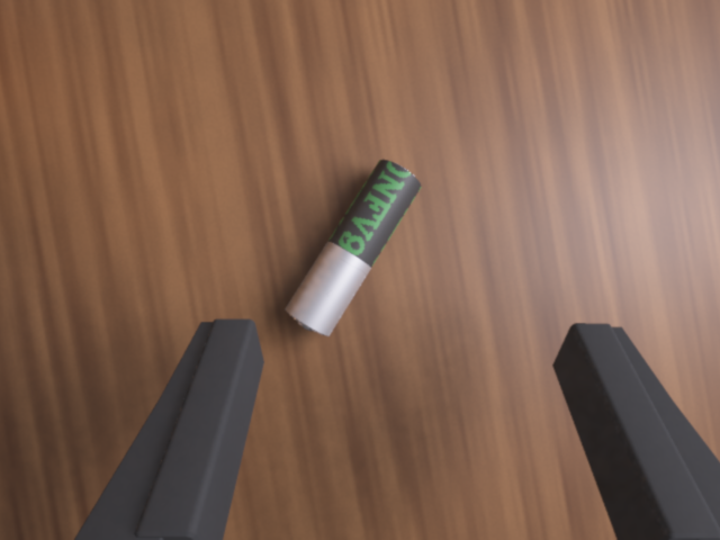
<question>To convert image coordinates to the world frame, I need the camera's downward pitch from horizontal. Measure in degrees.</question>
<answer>85</answer>
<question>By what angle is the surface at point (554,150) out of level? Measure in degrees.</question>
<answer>0</answer>
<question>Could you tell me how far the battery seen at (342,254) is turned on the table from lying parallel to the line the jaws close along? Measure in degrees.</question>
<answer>59</answer>
